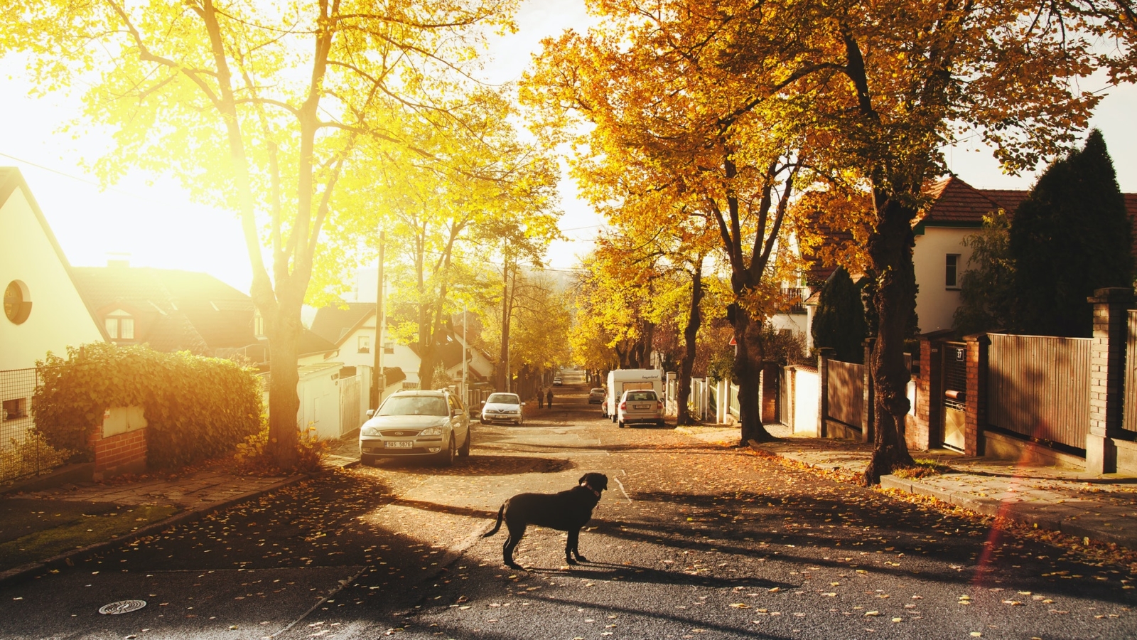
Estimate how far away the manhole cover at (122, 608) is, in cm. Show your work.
Opposite edges: (98, 612), (147, 603)
Physical size ≈ 36.1 cm
Apparent size = √((147 - 98)² + (612 - 603)²) = 50 px
Focal length ≈ 750 px
Depth = focal length · physical size / apparent size = 750 · 36.1 / 50 = 541.5 cm
